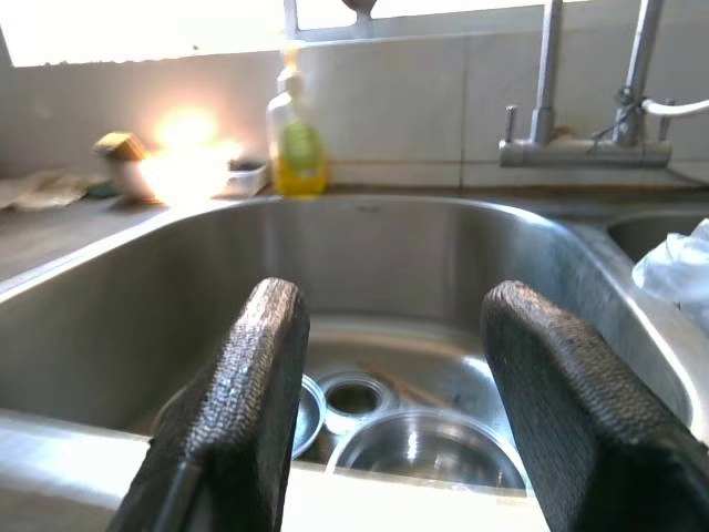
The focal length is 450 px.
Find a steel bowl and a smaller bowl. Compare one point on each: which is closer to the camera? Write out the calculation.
Steel bowl: pixel (439, 446), depth ≈ 41.4 cm
Smaller bowl: pixel (311, 407), depth ≈ 47.4 cm
Depths: 41.4 < 47.4
Closer to the camera: steel bowl
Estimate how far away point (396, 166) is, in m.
0.614
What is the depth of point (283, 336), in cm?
7.5
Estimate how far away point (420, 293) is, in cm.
59.3
